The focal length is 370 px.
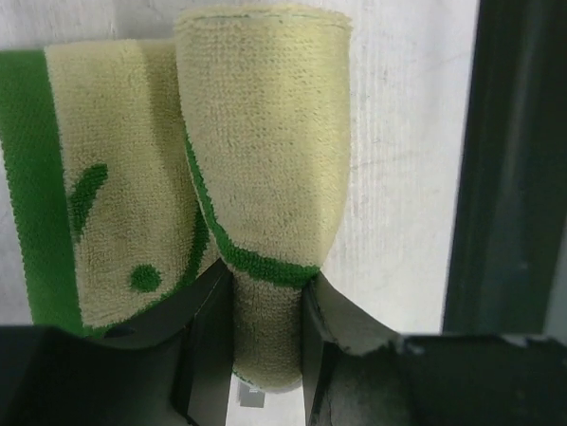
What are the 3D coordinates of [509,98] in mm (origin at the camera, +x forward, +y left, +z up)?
(224, -135, 69)

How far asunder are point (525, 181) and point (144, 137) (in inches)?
9.83

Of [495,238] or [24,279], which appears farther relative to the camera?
[495,238]

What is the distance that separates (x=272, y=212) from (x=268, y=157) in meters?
0.016

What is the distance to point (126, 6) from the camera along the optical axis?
121 mm

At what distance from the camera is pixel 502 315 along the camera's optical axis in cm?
28.7

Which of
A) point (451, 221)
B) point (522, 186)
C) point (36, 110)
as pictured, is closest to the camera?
point (36, 110)

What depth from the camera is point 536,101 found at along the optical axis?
23.7cm

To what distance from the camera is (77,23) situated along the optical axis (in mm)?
116

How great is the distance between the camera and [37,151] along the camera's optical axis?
0.343ft

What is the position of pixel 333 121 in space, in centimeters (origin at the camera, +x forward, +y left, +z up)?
(10.9, -1.4, 2.6)

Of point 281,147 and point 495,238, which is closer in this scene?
point 281,147

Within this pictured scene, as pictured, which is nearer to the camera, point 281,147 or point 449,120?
point 281,147

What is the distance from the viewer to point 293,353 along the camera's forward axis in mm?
122

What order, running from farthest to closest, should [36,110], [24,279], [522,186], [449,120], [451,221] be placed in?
[522,186], [451,221], [449,120], [24,279], [36,110]

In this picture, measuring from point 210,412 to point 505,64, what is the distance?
0.233m

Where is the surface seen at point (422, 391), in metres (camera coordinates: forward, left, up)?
(0.030, -0.011, -0.014)

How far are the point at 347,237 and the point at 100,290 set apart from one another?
0.116 meters

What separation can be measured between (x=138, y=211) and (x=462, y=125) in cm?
17.8

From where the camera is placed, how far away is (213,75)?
9.9cm

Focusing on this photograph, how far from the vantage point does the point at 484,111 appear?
0.216 metres

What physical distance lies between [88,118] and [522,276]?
0.310m

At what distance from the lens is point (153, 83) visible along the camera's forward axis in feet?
0.377
